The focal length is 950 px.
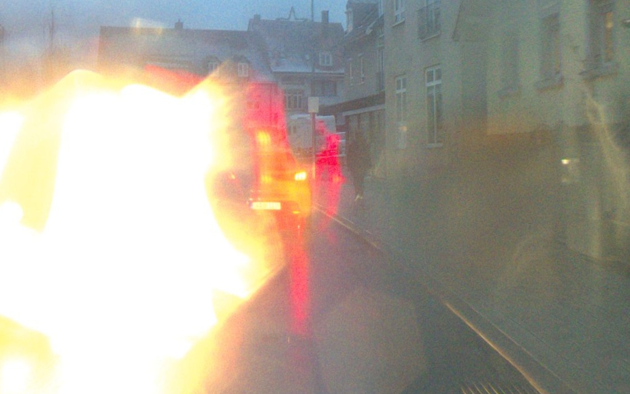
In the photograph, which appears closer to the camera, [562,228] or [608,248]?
[608,248]

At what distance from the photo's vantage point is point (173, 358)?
285 inches

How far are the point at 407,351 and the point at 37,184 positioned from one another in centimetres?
432

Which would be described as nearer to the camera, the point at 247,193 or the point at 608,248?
the point at 608,248

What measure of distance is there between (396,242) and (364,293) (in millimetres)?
4386

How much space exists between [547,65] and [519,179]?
222cm

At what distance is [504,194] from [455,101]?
11264 mm

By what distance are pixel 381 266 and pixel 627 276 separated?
3.08 m

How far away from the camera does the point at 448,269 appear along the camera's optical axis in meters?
11.2

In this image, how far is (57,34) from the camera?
1869 inches

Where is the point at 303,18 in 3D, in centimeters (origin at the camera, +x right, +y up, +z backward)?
(-44, 674, -3727)

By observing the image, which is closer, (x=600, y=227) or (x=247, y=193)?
(x=600, y=227)

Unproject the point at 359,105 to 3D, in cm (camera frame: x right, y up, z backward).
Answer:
(248, 486, -5264)

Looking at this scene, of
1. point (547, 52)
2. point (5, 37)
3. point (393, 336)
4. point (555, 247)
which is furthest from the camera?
point (5, 37)

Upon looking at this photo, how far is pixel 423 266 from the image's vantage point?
11672mm

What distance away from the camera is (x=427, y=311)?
8.67 meters

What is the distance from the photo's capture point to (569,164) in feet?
40.7

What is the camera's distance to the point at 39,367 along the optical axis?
8.77 m

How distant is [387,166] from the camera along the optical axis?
37.7 metres

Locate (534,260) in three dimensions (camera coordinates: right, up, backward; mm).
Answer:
(2671, -734, -11560)

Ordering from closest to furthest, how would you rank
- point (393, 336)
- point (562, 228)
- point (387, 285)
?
point (393, 336) → point (387, 285) → point (562, 228)

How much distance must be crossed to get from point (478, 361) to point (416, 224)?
403 inches

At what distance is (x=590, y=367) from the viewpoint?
6.42 metres
